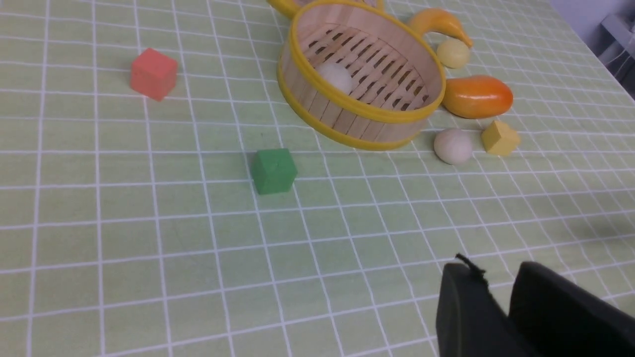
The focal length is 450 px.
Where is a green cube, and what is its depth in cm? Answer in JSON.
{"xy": [273, 170], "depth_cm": 47.6}
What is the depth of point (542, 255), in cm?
61.2
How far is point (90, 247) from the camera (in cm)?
39.7
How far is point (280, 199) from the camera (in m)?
0.501
